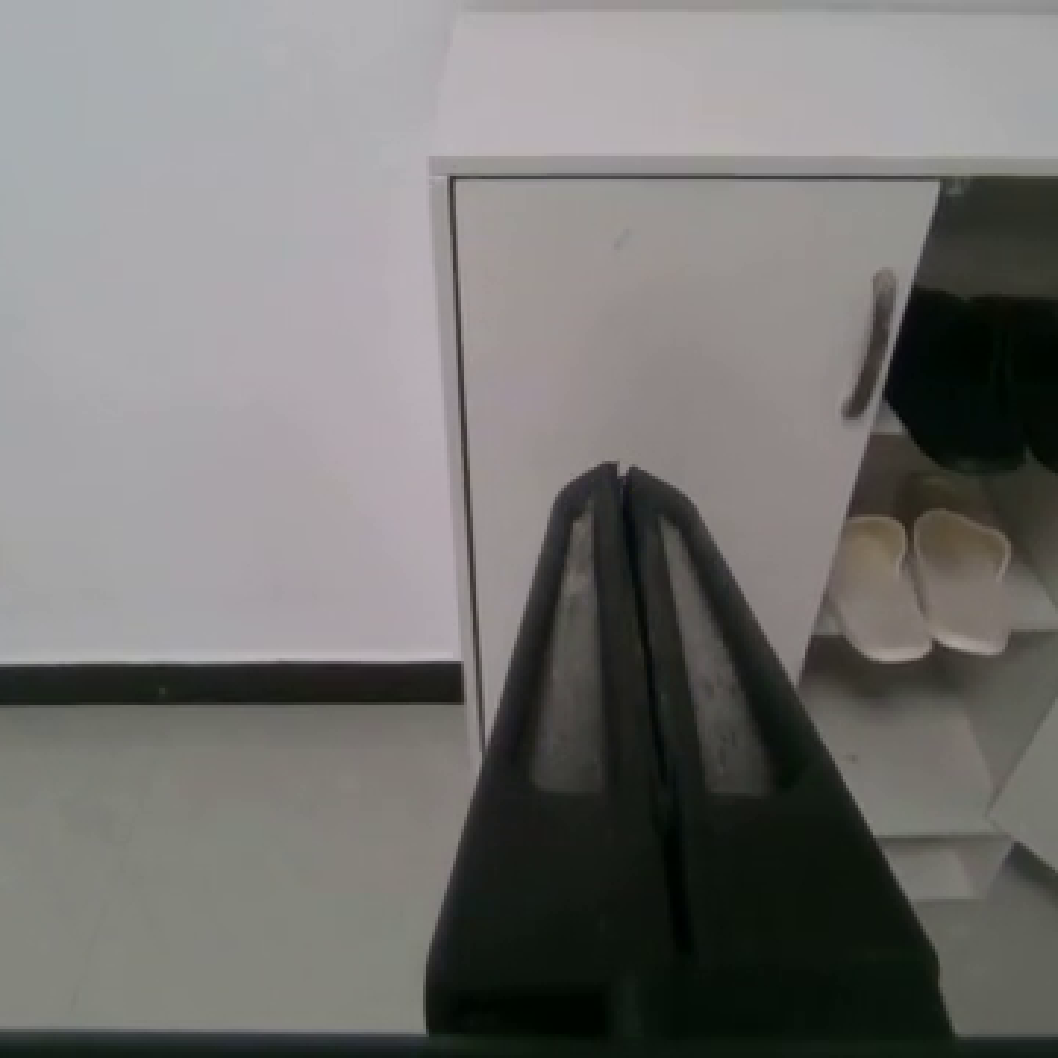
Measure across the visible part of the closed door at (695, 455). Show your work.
Real span: about 22.5 cm
Endpoints: (465, 455), (862, 455)
Apparent span = 862 - 465 = 397 px
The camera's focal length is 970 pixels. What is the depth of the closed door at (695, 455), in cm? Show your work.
Depth = focal length * real span / apparent span = 970 * 22.5 / 397 = 55.0 cm
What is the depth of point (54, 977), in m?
0.89
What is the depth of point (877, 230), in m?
0.46
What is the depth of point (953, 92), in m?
0.50
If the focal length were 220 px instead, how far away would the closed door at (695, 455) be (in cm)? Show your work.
Depth = focal length * real span / apparent span = 220 * 22.5 / 397 = 12.5 cm
